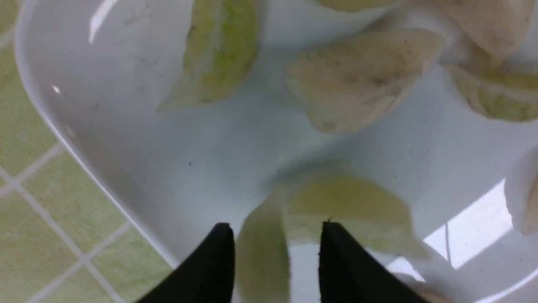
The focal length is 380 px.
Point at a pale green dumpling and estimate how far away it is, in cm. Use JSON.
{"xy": [219, 55], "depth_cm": 12.9}
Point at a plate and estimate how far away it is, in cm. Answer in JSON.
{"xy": [187, 164], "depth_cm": 14.7}
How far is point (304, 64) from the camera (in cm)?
13.7
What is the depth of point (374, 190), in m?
0.154
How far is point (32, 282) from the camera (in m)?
0.156
